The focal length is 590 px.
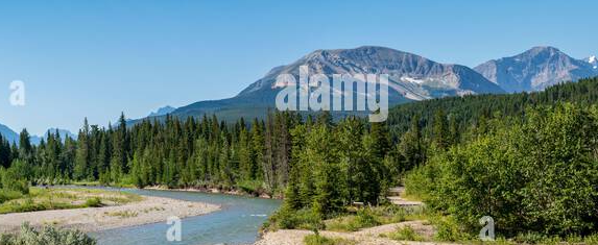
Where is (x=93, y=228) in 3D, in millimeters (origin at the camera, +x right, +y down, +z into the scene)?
(-17107, 8964, 50067)

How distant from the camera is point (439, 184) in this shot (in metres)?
38.7

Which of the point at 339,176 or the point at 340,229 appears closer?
the point at 340,229

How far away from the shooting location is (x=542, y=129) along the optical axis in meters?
35.8

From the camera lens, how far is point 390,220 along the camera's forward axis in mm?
46919

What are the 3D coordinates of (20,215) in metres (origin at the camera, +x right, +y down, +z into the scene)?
(-30.27, 10.21, 65.79)

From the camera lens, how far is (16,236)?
27976 mm

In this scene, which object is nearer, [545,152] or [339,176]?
[545,152]

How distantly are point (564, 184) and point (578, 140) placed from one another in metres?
5.60

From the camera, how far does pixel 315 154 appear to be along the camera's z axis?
64844 mm

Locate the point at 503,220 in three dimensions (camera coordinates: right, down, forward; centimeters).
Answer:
(1180, 564, 3297)

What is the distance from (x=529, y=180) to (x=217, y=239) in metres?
21.8

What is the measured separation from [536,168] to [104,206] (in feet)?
187

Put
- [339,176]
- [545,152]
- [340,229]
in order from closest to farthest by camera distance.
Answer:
[545,152] → [340,229] → [339,176]

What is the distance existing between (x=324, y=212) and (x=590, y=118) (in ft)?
135

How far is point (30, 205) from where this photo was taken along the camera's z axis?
73.7 meters

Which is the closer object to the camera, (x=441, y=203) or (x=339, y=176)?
(x=441, y=203)

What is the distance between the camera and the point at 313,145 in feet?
223

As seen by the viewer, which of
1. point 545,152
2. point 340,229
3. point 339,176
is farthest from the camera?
point 339,176

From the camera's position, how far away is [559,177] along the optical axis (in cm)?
3153

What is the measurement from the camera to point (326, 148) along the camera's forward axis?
6437cm

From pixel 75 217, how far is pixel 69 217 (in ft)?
2.57

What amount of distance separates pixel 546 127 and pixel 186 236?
2646cm
